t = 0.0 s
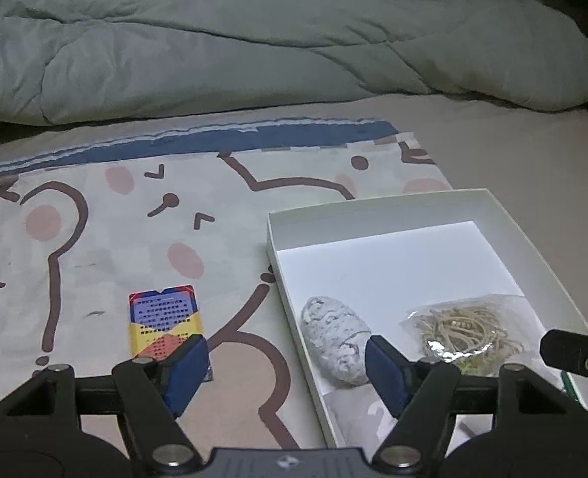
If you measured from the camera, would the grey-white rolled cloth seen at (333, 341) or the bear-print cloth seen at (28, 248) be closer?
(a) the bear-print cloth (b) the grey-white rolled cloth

b

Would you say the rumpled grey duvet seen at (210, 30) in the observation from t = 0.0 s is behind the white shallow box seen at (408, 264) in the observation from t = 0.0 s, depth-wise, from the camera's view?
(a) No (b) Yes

b

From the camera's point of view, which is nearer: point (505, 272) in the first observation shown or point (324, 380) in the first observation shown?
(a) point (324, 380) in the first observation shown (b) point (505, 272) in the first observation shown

a

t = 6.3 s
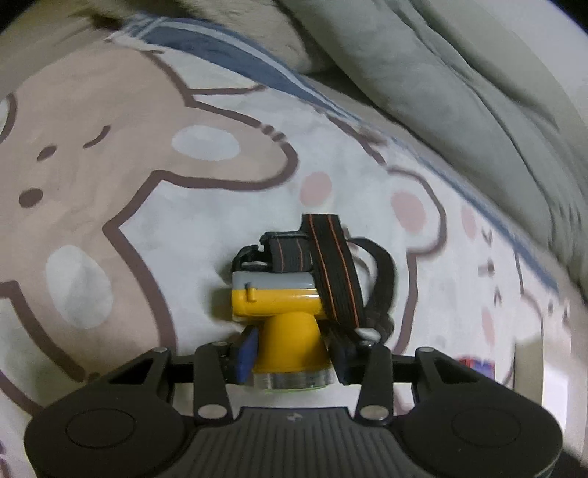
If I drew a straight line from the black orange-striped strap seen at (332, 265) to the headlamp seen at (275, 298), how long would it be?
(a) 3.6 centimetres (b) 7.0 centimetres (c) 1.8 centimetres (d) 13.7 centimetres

a

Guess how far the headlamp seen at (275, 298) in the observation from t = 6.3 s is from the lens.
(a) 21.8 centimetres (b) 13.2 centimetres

b

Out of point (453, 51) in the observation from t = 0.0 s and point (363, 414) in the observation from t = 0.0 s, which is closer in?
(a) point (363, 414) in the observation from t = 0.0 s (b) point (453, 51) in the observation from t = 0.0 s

a

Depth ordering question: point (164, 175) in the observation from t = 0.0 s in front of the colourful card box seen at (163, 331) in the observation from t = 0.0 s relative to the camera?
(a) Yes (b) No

b

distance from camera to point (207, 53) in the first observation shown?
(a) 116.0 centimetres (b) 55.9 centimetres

b

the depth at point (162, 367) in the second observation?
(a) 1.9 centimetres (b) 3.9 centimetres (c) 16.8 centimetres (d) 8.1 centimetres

d

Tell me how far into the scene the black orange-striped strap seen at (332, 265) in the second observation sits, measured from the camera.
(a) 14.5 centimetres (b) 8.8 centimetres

a

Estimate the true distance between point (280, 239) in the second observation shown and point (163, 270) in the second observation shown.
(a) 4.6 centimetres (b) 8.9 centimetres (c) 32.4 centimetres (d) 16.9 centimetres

b

